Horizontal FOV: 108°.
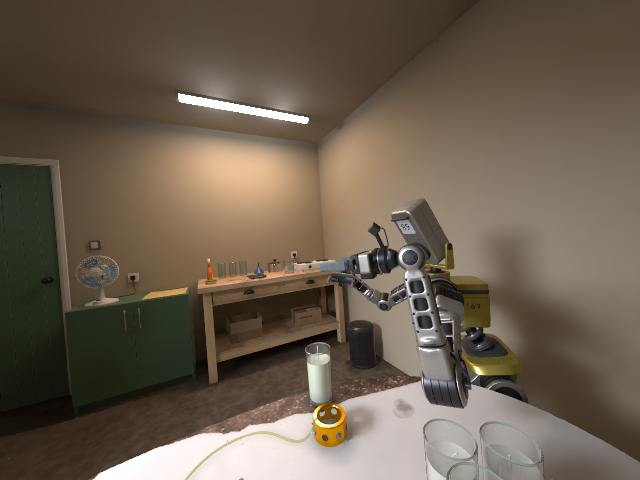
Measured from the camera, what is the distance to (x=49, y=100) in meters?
1.913

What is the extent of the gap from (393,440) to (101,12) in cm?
226.9

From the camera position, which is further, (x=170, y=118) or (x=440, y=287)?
(x=170, y=118)

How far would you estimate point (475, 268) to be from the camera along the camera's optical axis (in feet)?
4.706

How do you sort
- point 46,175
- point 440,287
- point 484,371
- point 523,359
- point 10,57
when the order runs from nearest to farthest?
1. point 440,287
2. point 484,371
3. point 523,359
4. point 10,57
5. point 46,175

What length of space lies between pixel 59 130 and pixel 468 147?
128.54 inches

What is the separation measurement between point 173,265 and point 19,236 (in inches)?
43.96

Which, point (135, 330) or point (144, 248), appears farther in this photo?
point (144, 248)

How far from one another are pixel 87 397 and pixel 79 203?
160.3cm

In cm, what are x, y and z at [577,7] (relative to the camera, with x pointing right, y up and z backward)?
(109.6, 98.9, -99.0)

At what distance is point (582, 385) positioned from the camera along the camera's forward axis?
3.457 feet

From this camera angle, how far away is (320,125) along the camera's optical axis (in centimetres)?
266.6

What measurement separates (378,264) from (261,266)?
2.402m

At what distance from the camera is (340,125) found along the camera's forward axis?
104.00 inches

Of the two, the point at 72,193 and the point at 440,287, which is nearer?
the point at 440,287

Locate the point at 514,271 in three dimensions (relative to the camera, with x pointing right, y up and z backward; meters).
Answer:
(1.049, -0.170, -1.255)

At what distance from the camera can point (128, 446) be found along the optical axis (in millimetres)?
1458

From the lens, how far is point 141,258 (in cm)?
227.6

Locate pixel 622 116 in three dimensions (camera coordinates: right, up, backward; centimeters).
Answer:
(117.7, 48.1, -90.5)

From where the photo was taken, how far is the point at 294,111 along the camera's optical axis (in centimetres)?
233.5

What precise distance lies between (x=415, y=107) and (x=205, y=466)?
2.167 metres

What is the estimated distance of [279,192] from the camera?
2.919m

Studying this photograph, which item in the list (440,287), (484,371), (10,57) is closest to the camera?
(440,287)
